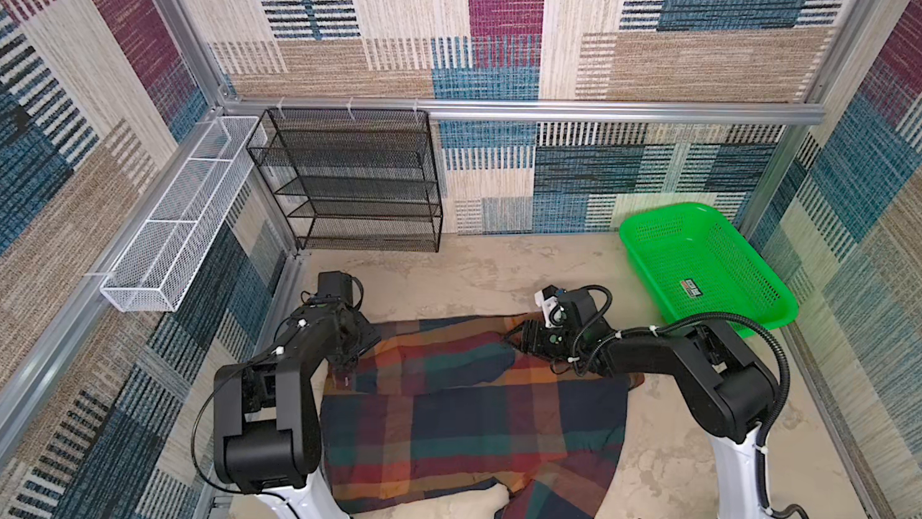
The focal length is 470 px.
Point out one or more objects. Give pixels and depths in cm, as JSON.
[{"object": "aluminium back crossbar", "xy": [812, 111], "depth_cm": 96.3}, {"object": "aluminium frame post", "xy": [812, 104], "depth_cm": 96.3}, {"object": "black wire mesh shelf", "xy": [341, 178], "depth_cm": 112.8}, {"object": "white wire mesh tray", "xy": [164, 258], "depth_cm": 73.1}]
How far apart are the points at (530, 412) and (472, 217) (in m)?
0.539
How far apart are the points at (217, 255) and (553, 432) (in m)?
0.755
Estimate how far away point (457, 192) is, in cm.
116.9
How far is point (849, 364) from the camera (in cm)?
90.9
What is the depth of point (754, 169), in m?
1.134
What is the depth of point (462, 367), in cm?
98.7
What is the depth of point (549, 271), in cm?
117.0
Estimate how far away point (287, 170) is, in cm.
109.8
